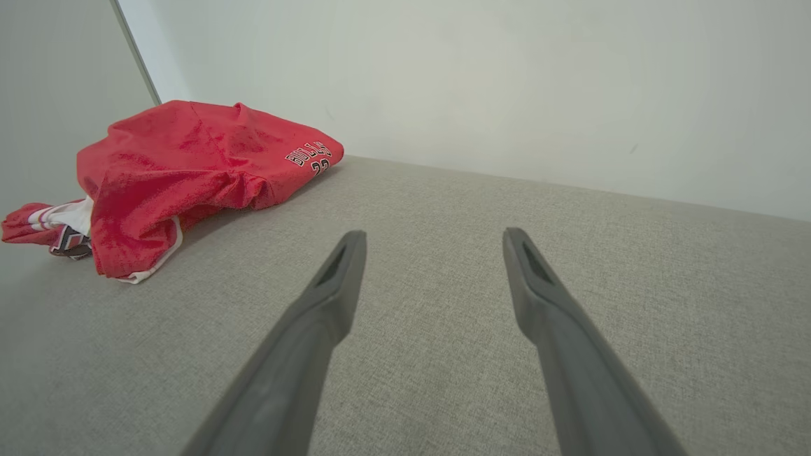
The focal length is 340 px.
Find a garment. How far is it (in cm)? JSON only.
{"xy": [191, 159], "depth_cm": 33.2}
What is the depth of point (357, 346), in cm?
20.3
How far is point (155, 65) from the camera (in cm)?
89.9
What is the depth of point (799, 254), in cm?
23.7
